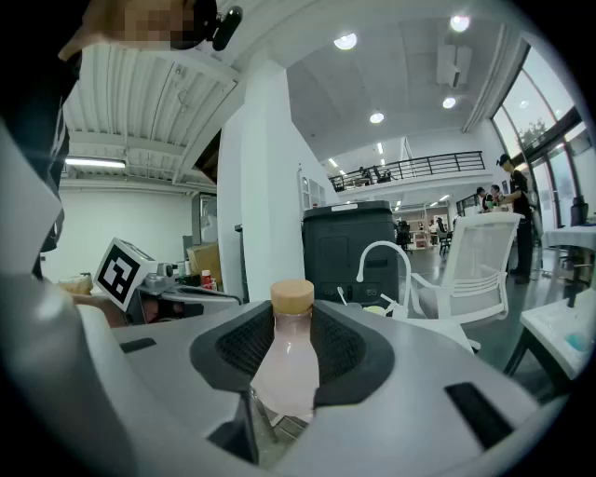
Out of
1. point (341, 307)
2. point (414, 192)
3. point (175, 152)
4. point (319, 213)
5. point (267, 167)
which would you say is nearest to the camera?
point (341, 307)

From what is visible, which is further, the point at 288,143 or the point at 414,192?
the point at 414,192

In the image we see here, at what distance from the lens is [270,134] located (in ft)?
2.035

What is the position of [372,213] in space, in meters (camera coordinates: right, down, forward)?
(0.393, -0.107, 0.683)

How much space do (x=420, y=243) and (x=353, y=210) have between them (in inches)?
246.03

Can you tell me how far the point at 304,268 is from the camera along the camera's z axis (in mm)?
846

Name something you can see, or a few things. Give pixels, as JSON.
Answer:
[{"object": "pale pink bottle", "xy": [286, 369]}]

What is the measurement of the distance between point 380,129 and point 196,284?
6555 millimetres

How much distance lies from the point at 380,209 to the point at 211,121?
204.5cm

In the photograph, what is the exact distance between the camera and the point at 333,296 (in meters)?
0.746

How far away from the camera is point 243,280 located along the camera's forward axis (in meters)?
1.315

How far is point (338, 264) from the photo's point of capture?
739mm

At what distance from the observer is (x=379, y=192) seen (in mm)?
4793

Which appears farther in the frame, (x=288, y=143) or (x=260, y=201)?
(x=288, y=143)

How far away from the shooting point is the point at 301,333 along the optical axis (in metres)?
0.101

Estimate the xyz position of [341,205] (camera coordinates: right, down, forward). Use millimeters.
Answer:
(220, -144, 674)

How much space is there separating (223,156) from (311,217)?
1.299 m

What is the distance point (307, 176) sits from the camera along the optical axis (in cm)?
239.9
